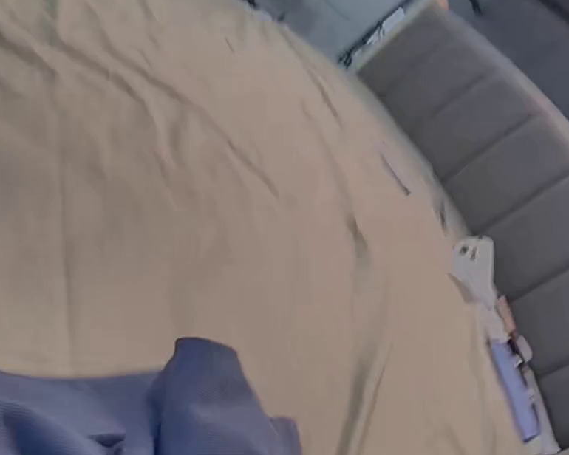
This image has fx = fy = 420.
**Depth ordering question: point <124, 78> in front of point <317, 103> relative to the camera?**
Yes

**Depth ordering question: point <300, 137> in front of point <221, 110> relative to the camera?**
No

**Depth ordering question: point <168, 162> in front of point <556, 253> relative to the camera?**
Yes

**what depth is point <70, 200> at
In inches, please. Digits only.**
7.7

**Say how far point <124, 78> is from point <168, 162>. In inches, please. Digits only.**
3.9

